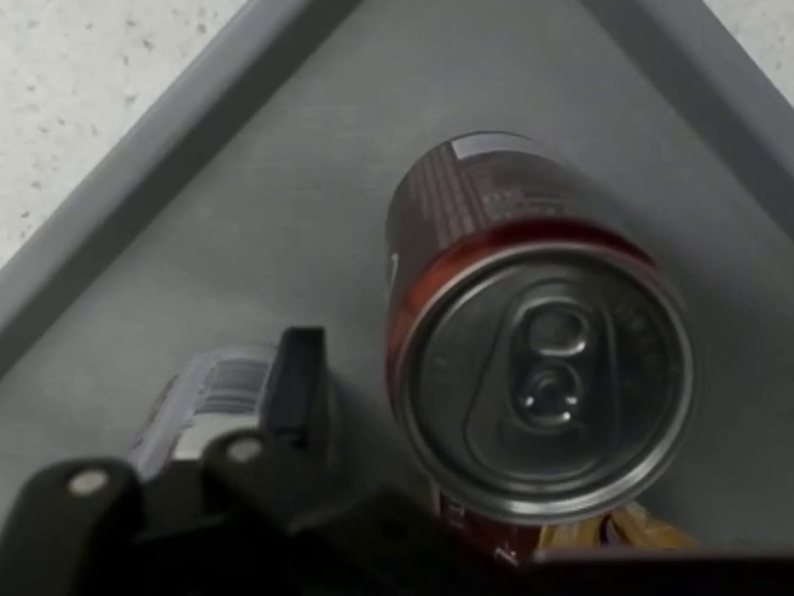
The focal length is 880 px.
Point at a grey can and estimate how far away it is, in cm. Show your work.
Location: (538, 342)
Edges: (388, 329), (684, 327)
Size in pixels = sqrt((684 - 388)^2 + (329 - 327)^2) = 296 px
Real size: about 5.1 cm
Distance = focal length * real size / size in pixels = 880 * 5.1 / 296 = 15.2 cm
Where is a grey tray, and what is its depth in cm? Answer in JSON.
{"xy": [479, 6], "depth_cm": 23.5}
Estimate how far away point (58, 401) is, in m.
0.27
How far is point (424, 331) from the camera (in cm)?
15.2
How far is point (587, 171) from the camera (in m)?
0.25
